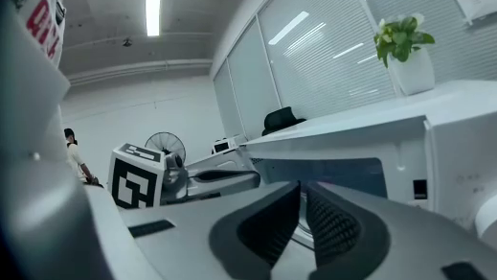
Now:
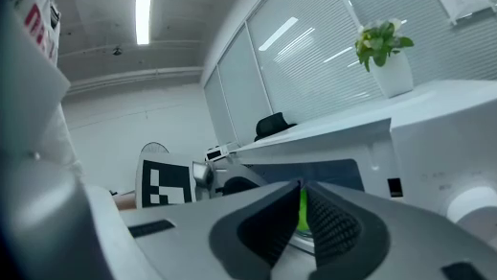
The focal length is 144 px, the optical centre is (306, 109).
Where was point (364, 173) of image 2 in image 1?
[388, 172]
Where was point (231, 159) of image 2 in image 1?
[240, 152]
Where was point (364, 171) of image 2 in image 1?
[388, 170]
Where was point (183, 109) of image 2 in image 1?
[191, 101]
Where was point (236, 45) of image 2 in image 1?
[246, 38]
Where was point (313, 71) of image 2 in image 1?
[324, 66]
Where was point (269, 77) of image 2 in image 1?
[279, 71]
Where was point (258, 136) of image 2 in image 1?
[266, 130]
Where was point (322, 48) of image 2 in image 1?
[333, 43]
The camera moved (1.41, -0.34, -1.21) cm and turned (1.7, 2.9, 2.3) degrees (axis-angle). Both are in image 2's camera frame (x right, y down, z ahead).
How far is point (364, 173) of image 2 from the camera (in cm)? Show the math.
In image 1: (388, 172)
Lens distortion: too large to triangulate
Estimated depth ≈ 13.1 cm
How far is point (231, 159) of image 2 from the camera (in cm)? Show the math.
In image 1: (240, 152)
Lens distortion: too large to triangulate
Estimated depth ≈ 30.2 cm
